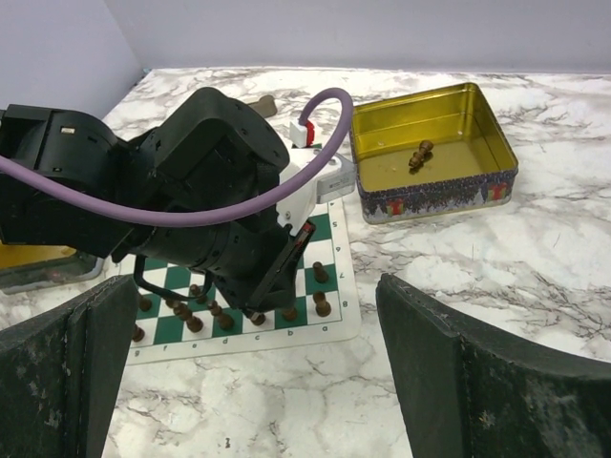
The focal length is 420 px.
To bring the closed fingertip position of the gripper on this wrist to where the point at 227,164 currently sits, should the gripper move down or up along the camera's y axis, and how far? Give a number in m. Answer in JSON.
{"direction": "up", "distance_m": 0.058}

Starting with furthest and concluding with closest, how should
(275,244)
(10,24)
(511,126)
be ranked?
(10,24)
(511,126)
(275,244)

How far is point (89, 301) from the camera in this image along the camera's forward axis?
0.109 meters

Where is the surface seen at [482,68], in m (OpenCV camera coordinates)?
(0.273, -0.250, 0.667)

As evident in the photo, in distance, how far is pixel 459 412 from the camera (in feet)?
0.285

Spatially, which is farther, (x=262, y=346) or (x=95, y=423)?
(x=262, y=346)

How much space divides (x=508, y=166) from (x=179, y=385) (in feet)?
1.441

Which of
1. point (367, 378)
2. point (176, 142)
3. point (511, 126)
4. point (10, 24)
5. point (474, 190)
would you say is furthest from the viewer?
point (10, 24)

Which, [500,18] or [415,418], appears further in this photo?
[500,18]

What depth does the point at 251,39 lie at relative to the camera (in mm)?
795

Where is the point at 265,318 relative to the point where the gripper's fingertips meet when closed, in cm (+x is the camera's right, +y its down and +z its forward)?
(-2.7, 8.1, 31.7)

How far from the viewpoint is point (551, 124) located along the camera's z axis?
0.560m

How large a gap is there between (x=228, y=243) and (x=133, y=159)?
3.48 inches

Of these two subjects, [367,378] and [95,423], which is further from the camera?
[367,378]

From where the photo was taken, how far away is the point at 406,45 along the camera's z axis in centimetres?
68.8

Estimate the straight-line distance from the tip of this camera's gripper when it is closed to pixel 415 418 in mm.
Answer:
67

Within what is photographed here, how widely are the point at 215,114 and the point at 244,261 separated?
13.0 centimetres

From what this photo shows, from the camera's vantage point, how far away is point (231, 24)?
78.6 cm

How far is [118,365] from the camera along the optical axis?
12.6 centimetres

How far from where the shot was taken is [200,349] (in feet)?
1.496

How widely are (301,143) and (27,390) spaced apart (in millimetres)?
290

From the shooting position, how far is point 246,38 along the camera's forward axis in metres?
0.799

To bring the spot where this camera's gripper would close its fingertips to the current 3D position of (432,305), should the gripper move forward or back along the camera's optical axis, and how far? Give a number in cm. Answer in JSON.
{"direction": "back", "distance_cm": 3.7}

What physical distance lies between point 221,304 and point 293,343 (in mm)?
105

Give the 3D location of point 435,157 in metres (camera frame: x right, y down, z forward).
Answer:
(0.170, -0.094, 0.564)

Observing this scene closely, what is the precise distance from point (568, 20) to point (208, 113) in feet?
1.885

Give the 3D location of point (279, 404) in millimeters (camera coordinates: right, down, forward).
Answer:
(-26, 172, 404)
